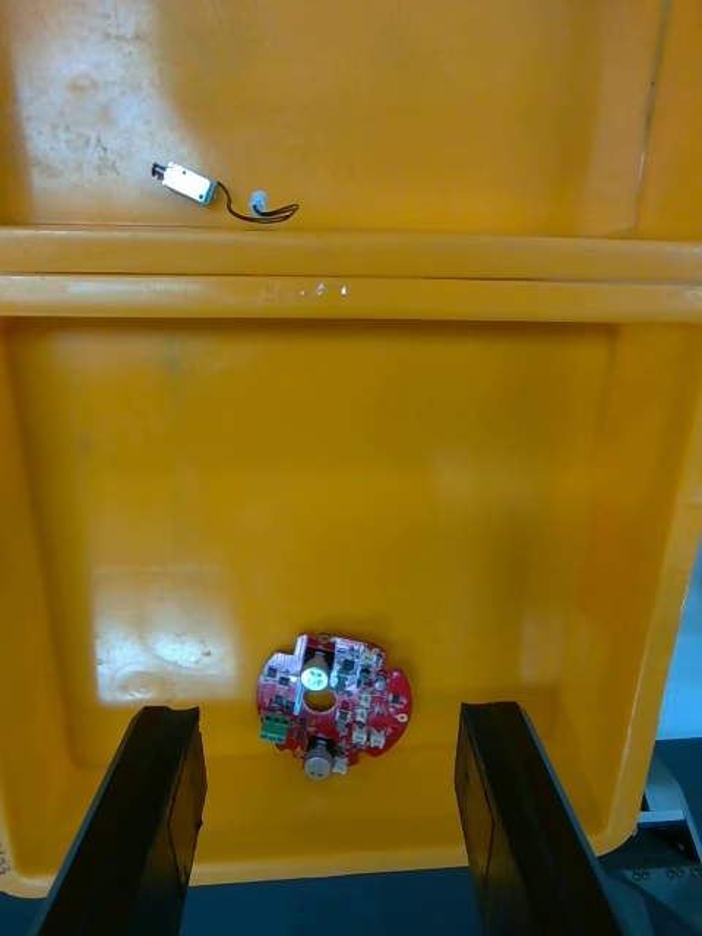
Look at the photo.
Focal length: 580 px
So the gripper opens to 19 cm. Is the red circuit board at (369, 707) narrow enough for it?
yes

So in this shot, is the yellow bin at (186, 449) right or left of the red circuit board at (369, 707)?
left

Which vertical direction in the frame gets the red circuit board at (369, 707) over to the yellow bin at (186, 449)?
up

